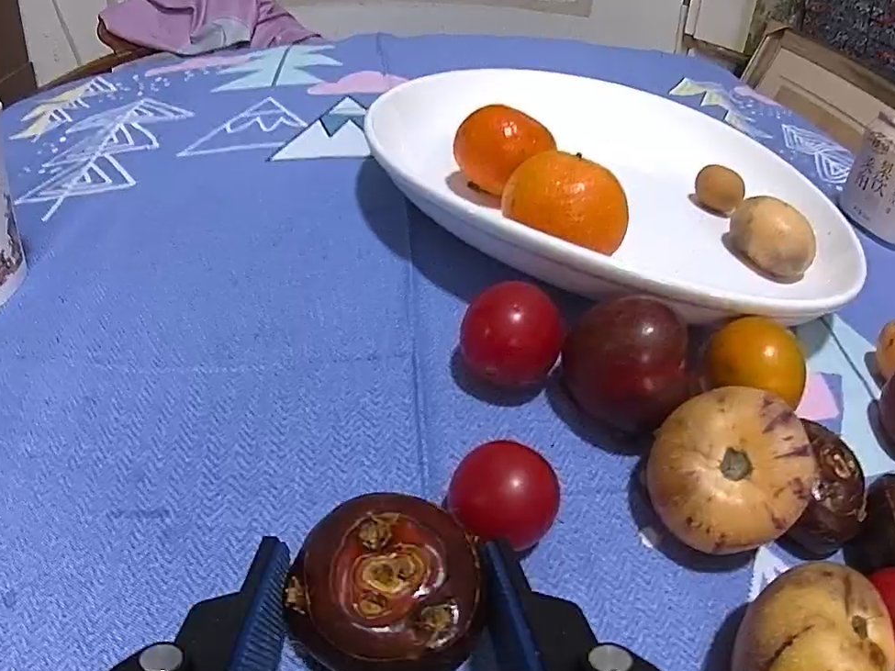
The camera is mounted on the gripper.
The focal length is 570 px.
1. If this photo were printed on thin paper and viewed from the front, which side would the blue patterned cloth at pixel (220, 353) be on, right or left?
Left
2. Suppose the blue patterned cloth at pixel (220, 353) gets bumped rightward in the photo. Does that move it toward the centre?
Yes
